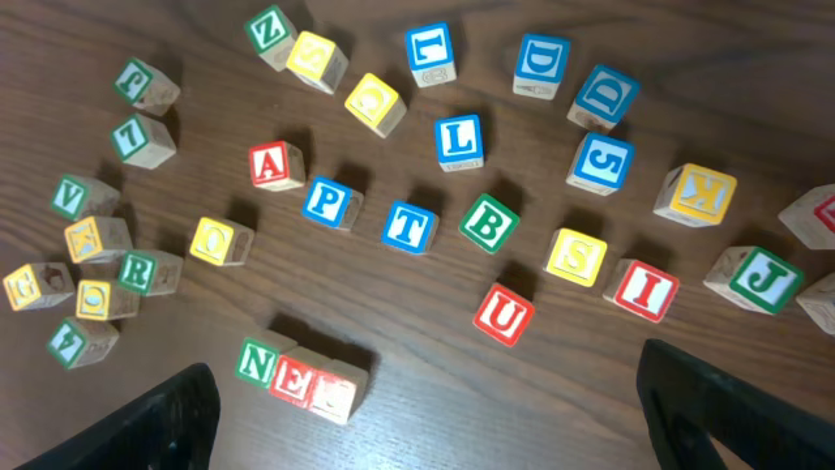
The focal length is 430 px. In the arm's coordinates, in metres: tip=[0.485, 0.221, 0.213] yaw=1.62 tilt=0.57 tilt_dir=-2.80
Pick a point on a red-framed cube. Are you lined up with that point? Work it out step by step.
Red-framed cube: at (505, 311)
Going straight down, the gripper lands at: (469, 314)
Error right in the picture ≈ 0.025 m
Error up in the picture ≈ 0.005 m
Picture right, in the arm's axes = (cos(yaw), sin(yaw)) = (cos(1.62), sin(1.62)) = (-0.049, 0.999)
Picture up, in the arm's axes = (-sin(yaw), cos(yaw)) = (-0.999, -0.049)
Move = error right × picture right + error up × picture up = 0.025 × (-0.049, 0.999) + 0.005 × (-0.999, -0.049) = (-0.006, 0.025) m
Goal = tip + move = (0.485, 0.221) + (-0.006, 0.025) = (0.479, 0.246) m
Length of the move = √((-0.006)² + 0.025²) = 0.026 m
Lined up (within 0.02 m)? 0.026 ≥ 0.02, so no
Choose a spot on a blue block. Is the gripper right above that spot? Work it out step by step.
Blue block: at (410, 223)
Going straight down, the gripper lands at: (469, 314)
Error right in the picture ≈ -0.037 m
Error up in the picture ≈ 0.062 m
Picture right, in the arm's axes = (cos(yaw), sin(yaw)) = (cos(1.62), sin(1.62)) = (-0.049, 0.999)
Picture up, in the arm's axes = (-sin(yaw), cos(yaw)) = (-0.999, -0.049)
Move = error right × picture right + error up × picture up = -0.037 × (-0.049, 0.999) + 0.062 × (-0.999, -0.049) = (-0.060, -0.040) m
Goal = tip + move = (0.485, 0.221) + (-0.060, -0.040) = (0.425, 0.181) m
Length of the move = √((-0.060)² + (-0.040)²) = 0.072 m
Lined up (within 0.02 m)? 0.072 ≥ 0.02, so no
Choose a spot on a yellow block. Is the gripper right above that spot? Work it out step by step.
Yellow block: at (576, 260)
Going straight down, the gripper lands at: (469, 314)
Error right in the picture ≈ 0.069 m
Error up in the picture ≈ 0.037 m
Picture right, in the arm's axes = (cos(yaw), sin(yaw)) = (cos(1.62), sin(1.62)) = (-0.049, 0.999)
Picture up, in the arm's axes = (-sin(yaw), cos(yaw)) = (-0.999, -0.049)
Move = error right × picture right + error up × picture up = 0.069 × (-0.049, 0.999) + 0.037 × (-0.999, -0.049) = (-0.040, 0.067) m
Goal = tip + move = (0.485, 0.221) + (-0.040, 0.067) = (0.445, 0.288) m
Length of the move = √((-0.040)² + 0.067²) = 0.078 m
Lined up (within 0.02 m)? 0.078 ≥ 0.02, so no
